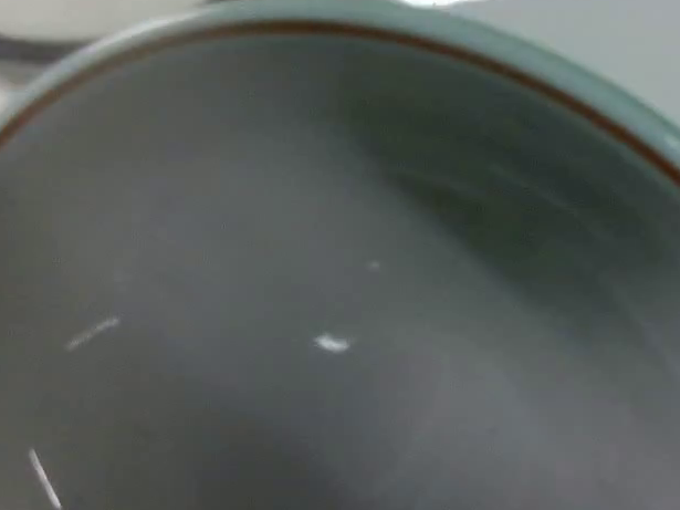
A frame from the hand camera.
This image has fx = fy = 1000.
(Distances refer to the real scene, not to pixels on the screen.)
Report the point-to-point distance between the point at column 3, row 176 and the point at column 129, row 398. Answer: ~0.038 meters
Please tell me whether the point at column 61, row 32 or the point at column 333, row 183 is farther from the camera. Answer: The point at column 61, row 32
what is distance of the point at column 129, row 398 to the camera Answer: ~0.158 meters
